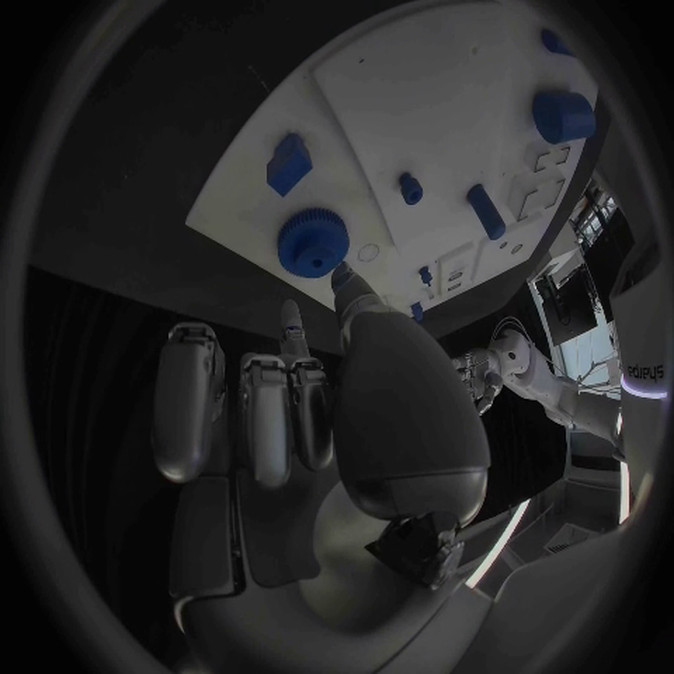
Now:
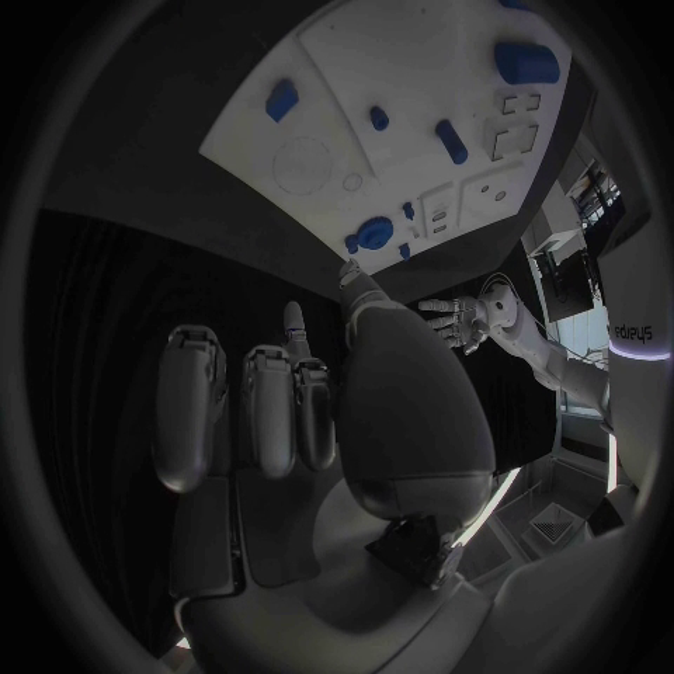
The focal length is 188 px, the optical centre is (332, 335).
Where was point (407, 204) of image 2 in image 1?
[424, 268]
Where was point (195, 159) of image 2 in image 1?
[184, 230]
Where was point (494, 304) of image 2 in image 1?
[507, 354]
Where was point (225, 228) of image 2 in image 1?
[223, 300]
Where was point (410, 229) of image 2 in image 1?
[424, 290]
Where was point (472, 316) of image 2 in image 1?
[485, 369]
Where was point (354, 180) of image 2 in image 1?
[370, 251]
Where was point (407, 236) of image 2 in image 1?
[420, 296]
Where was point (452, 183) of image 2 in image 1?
[472, 243]
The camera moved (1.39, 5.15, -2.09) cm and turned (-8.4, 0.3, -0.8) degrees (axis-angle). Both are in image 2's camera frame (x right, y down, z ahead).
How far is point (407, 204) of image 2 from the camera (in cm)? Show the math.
Same point in image 1: (424, 268)
Lens distortion: too large to triangulate
Estimated depth ≈ 23.8 cm
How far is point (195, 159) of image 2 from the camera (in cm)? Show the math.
Same point in image 1: (184, 230)
Lens distortion: too large to triangulate
Estimated depth ≈ 12.1 cm
